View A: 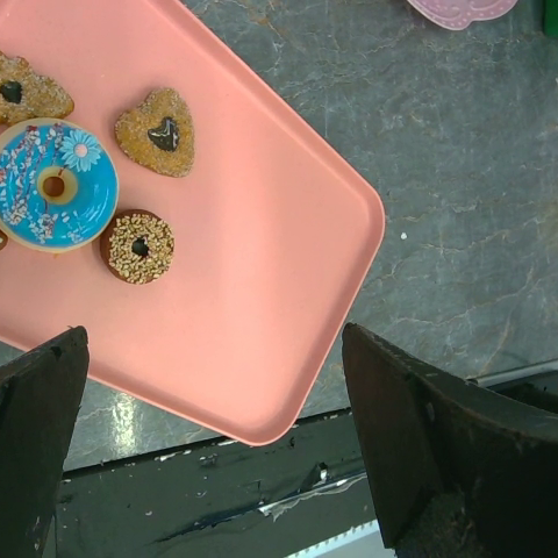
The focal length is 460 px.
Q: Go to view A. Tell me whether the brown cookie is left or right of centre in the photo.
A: left
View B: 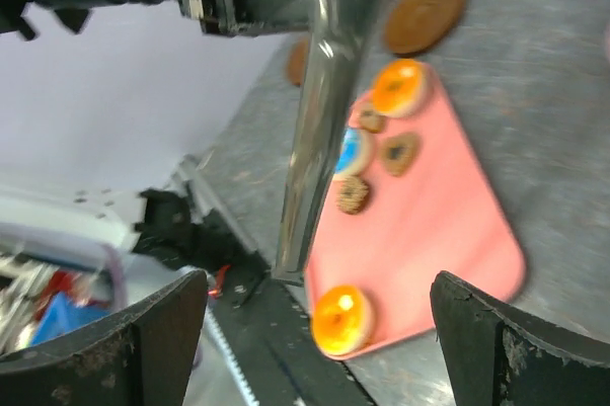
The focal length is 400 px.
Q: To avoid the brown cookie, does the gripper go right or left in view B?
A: left
